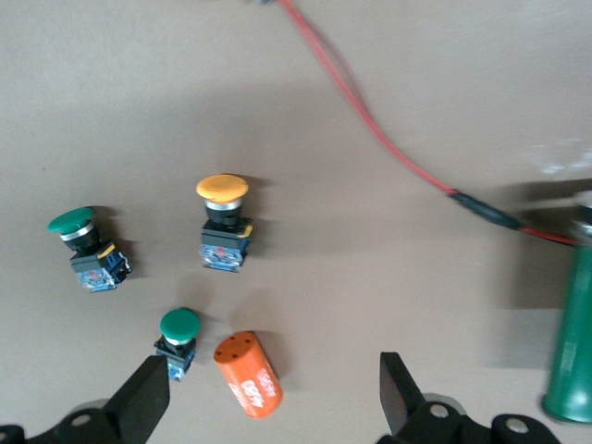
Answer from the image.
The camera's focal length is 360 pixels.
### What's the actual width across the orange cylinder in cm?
Roughly 4.5 centimetres.

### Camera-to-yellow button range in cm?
Roughly 29.3 centimetres.

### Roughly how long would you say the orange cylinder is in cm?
Roughly 9.0 centimetres.

